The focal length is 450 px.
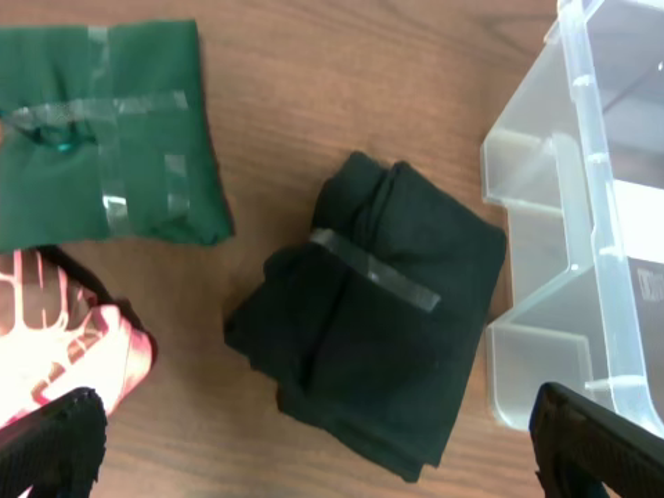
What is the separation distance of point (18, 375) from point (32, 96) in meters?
0.168

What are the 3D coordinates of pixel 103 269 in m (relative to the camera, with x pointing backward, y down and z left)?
(-0.282, 0.013, 0.148)

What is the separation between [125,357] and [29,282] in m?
0.065

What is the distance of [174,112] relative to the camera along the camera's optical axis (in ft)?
0.962

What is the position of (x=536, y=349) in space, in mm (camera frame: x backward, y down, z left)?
(-310, 68, -138)

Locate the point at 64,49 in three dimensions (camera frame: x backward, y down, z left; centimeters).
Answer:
(-28.0, -13.0, 17.4)

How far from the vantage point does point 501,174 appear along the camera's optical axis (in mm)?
342

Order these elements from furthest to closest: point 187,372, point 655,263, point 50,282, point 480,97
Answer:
point 480,97 > point 655,263 > point 187,372 > point 50,282

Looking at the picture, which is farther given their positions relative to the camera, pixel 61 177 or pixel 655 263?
pixel 655 263

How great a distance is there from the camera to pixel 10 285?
0.228 meters

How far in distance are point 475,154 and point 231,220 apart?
21.2cm

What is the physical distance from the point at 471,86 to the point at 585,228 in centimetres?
22.5

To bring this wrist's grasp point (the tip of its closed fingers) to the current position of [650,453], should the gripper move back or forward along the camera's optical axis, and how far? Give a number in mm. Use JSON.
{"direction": "back", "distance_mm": 28}

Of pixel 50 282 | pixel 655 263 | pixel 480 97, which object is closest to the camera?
pixel 50 282

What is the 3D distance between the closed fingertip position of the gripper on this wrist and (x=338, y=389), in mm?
144

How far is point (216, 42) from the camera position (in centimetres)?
37.2

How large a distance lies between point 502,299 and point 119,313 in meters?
0.260

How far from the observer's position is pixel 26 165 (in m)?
0.248

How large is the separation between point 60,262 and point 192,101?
13.8 cm

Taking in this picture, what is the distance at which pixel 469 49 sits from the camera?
1.425 feet

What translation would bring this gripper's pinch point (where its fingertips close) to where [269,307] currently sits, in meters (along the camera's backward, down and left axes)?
(-0.155, -0.001, 0.030)

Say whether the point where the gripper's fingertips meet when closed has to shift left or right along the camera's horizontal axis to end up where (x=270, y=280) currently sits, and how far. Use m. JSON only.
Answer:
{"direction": "left", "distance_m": 0.030}

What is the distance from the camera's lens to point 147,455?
0.250m

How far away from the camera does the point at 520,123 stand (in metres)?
0.329

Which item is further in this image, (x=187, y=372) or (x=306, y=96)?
(x=306, y=96)

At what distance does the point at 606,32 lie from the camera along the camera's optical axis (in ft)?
0.942
